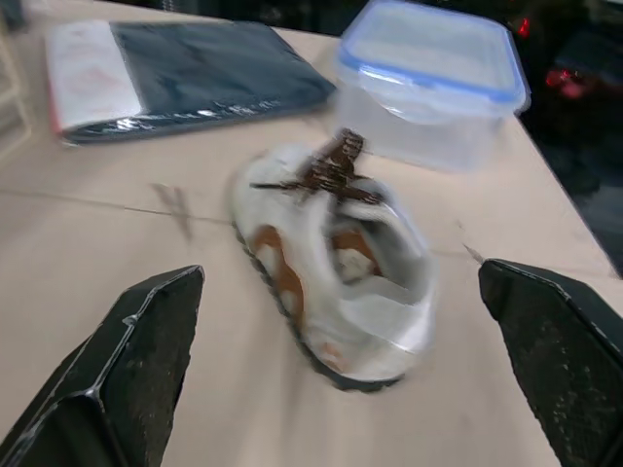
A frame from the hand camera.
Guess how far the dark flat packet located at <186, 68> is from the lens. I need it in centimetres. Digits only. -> 33.5
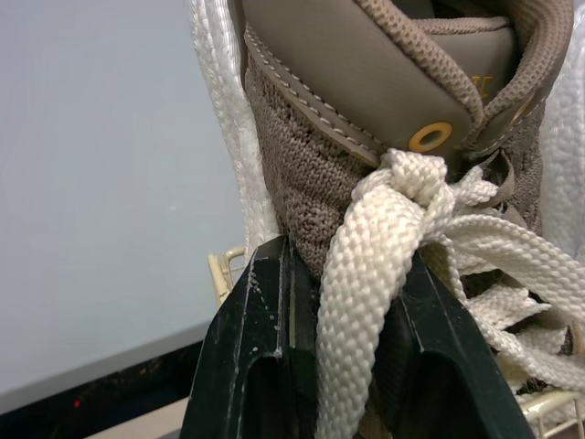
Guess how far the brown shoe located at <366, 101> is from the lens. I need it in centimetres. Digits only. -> 6.5
